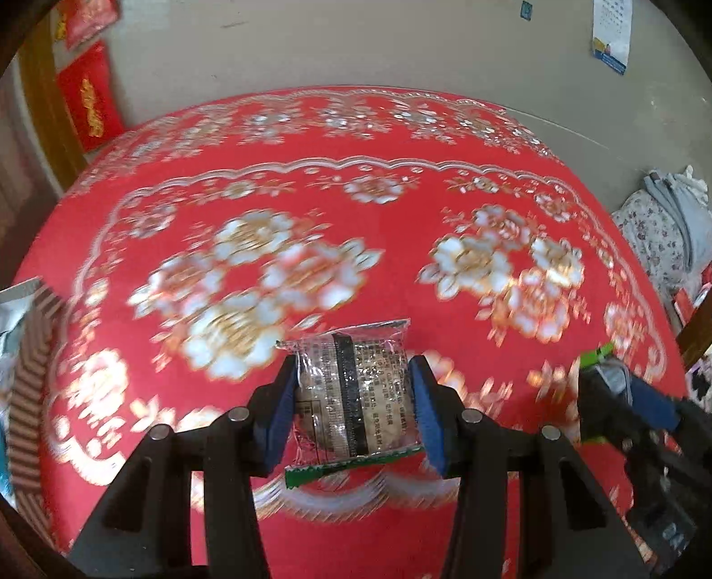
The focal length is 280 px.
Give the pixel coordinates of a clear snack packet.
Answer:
(352, 393)

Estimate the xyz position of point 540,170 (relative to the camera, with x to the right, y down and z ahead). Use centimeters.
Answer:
(24.6, -15.9, 28.4)

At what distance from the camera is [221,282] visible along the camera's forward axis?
16.3 centimetres

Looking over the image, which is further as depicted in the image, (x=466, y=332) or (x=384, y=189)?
(x=384, y=189)

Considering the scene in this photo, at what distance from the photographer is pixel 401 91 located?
412 mm

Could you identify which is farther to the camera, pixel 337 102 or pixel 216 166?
pixel 337 102

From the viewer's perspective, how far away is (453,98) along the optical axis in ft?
1.382

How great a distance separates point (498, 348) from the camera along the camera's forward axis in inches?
5.78

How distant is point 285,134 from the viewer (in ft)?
0.927

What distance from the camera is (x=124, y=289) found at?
0.154 meters

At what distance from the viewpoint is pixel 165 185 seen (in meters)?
0.225

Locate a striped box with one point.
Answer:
[30,379]

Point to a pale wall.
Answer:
[311, 50]

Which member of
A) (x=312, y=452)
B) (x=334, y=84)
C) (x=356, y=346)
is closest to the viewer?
(x=312, y=452)

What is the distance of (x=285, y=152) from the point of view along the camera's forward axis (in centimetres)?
25.5

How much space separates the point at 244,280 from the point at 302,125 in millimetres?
237

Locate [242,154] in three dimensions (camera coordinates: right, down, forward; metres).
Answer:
(-0.122, -0.146, 0.254)

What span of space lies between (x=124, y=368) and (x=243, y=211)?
0.483 ft

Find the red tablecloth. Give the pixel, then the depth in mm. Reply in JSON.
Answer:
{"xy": [402, 212], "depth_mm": 207}

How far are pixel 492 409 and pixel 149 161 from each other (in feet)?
1.438

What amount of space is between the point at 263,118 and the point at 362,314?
32.5cm
